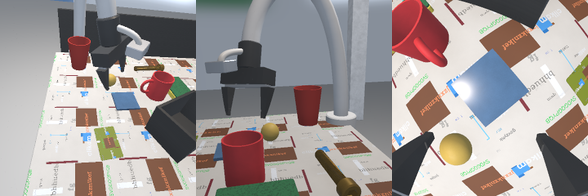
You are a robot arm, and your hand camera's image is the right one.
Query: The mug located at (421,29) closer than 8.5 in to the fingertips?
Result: Yes
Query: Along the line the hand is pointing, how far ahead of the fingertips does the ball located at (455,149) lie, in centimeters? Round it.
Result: 2
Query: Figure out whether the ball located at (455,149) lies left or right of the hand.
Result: left
